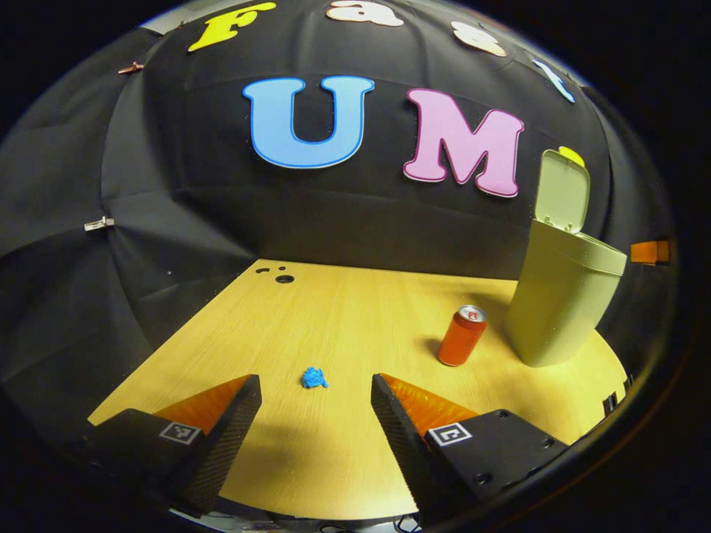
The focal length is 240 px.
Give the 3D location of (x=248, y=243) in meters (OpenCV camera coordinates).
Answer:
(-0.331, -0.083, 0.681)

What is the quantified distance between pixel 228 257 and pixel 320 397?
0.596 meters

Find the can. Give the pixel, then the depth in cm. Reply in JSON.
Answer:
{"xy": [461, 335], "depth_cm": 34.3}

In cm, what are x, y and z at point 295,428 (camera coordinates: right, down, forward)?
(-6.3, 22.9, 22.3)

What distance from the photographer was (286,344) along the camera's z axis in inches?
15.13

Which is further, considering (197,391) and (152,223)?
(152,223)

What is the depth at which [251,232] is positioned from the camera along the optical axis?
0.659 meters

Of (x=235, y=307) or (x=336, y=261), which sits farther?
(x=336, y=261)

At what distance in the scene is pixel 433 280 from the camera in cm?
72.4

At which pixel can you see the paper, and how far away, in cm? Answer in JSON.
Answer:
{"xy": [313, 378], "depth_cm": 30.1}

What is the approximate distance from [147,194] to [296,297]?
0.584 meters

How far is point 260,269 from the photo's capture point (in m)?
0.682

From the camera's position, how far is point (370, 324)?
47.7cm

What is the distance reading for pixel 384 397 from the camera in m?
0.119

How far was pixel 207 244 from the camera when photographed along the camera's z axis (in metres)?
0.638

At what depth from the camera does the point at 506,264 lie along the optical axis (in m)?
0.680

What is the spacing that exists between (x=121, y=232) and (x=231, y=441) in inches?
28.94

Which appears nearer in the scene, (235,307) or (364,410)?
(364,410)

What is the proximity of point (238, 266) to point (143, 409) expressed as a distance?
1.983ft
